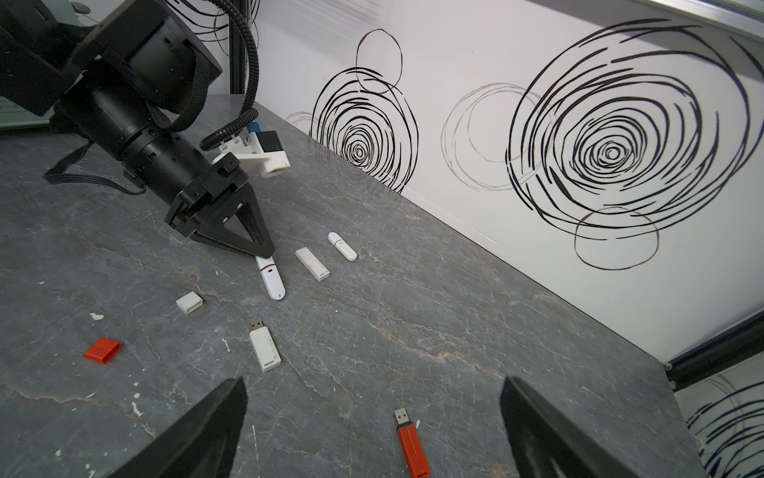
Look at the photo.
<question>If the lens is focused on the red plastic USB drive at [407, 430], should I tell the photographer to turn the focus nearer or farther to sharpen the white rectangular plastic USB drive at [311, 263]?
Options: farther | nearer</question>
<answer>farther</answer>
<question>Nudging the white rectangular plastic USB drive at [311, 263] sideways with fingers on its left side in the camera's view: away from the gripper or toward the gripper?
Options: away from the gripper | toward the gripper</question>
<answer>toward the gripper</answer>
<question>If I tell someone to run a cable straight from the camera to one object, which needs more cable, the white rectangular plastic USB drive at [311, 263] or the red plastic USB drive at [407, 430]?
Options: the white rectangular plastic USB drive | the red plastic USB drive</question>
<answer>the white rectangular plastic USB drive</answer>
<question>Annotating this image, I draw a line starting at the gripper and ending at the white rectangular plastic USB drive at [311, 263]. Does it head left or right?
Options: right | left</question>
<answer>left</answer>
